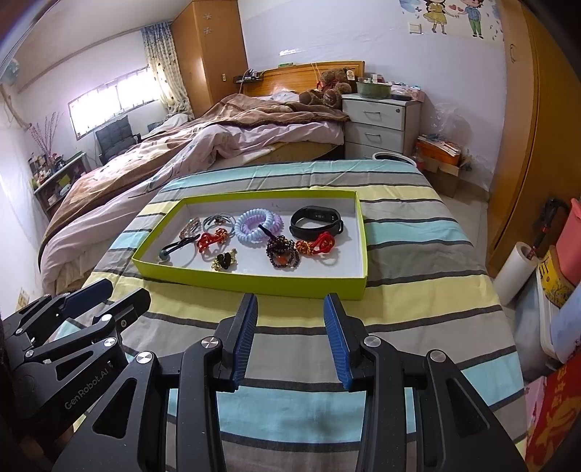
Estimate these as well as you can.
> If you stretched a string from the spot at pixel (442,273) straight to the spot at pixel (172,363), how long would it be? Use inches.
approx 10.0 in
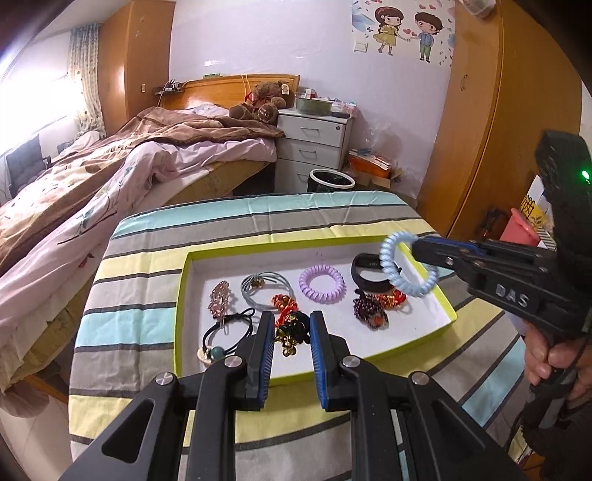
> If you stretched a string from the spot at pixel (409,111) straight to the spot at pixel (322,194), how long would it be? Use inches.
approx 55.3 in
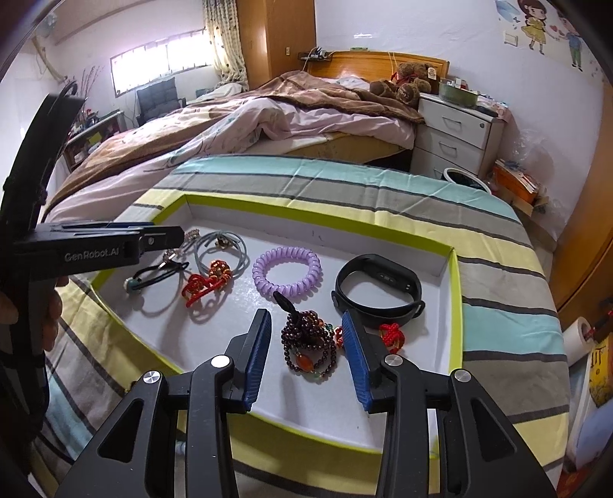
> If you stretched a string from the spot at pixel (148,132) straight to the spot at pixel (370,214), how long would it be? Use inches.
approx 56.3 in
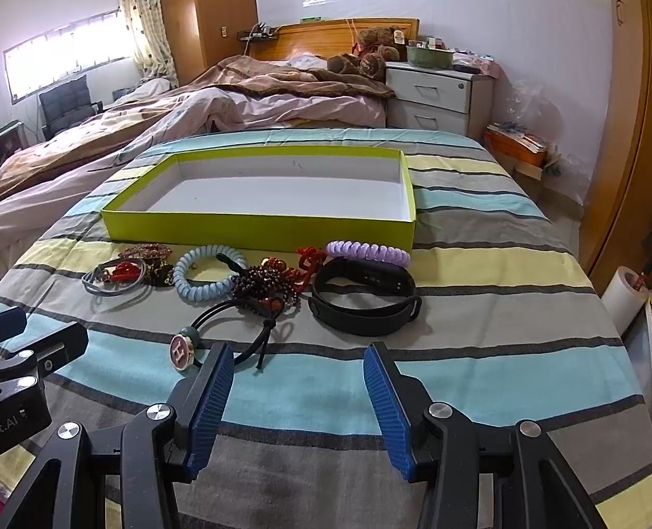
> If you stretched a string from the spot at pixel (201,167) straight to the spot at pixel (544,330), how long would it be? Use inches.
approx 15.3 in
